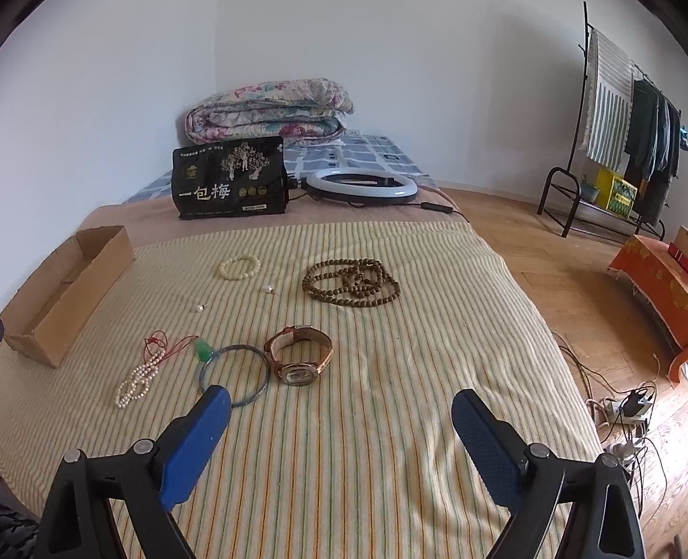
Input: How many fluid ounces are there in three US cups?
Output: There are 24 US fluid ounces in three US cups.
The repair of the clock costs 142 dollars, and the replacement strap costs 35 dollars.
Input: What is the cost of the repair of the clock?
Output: The repair of the clock costs 142 dollars.
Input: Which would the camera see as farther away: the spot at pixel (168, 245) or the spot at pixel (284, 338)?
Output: spot at pixel (168, 245)
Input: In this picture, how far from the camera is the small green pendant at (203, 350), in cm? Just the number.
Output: 26.4
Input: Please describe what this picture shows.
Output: Two gripper jaws are positioned over a bed with a striped cover, on which a watch, a bangle, beaded jewellery and an open box are laid out, with a black bag, a ring-shaped light and a folded floral quilt behind them.
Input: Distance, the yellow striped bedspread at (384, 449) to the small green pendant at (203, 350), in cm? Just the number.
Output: 20.0
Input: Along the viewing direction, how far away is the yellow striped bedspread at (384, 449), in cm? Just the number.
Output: 19.3
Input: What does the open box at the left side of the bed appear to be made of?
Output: Brown cardboard
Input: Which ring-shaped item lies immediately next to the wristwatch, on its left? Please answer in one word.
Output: Bangle
